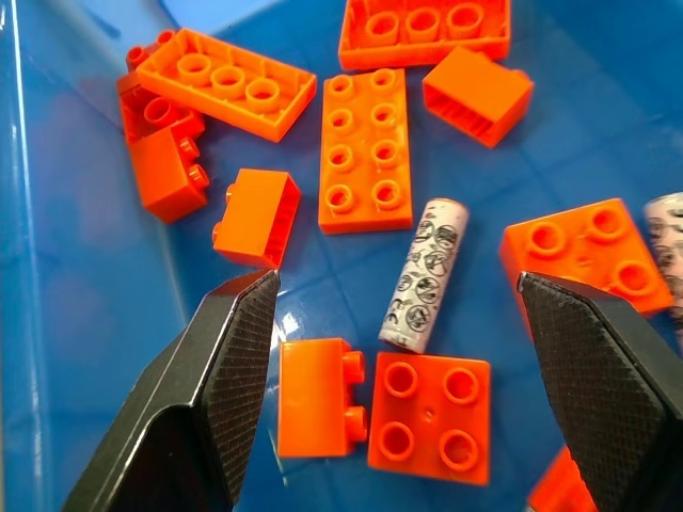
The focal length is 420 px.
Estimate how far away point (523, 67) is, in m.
0.164
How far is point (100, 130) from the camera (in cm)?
16.0
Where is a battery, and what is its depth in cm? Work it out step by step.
Position in the image: (424, 275)
Opposite edges: (400, 347), (452, 201)
Size in the image = √((452 − 400)² + (347 − 201)²) = 155 px
Physical size ≈ 5.0 cm
Depth = focal length × physical size ÷ size in the image = 420 × 5.0 ÷ 155 = 13.5 cm
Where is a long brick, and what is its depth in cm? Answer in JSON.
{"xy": [365, 148], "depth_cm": 15.4}
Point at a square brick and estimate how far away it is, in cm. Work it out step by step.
Position in the image: (430, 419)
Opposite edges: (427, 476), (437, 356)
Size in the image = √((437 − 427)² + (476 − 356)²) = 120 px
Physical size ≈ 3.1 cm
Depth = focal length × physical size ÷ size in the image = 420 × 3.1 ÷ 120 = 10.8 cm
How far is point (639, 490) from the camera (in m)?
0.061
